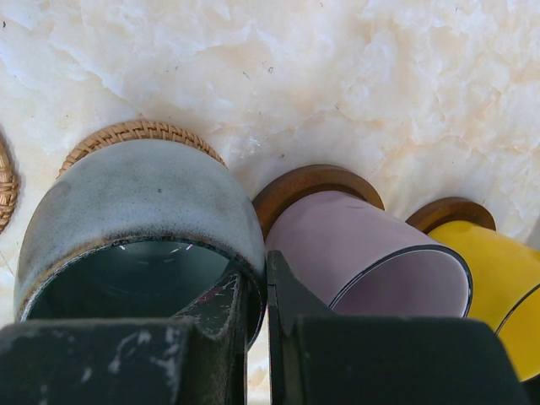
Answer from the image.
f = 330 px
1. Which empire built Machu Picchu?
The Inca Empire
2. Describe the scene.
A gripper looks down at a pale, marbled surface holding a grey-blue mug, a lilac mug and a yellow mug in a row. The grey-blue mug is by a woven coaster, and the other two are by dark wooden ones. Part of another woven item shows at the left edge.
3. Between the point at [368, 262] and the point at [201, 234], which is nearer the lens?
The point at [201, 234].
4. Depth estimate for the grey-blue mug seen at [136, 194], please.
The depth is 9.9 cm.
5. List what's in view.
Three mugs, wooden and woven coasters, a marbled surface, dark gripper jaws
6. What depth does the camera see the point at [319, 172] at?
It's 20.7 cm away.
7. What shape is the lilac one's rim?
The lilac mug's rim is round.
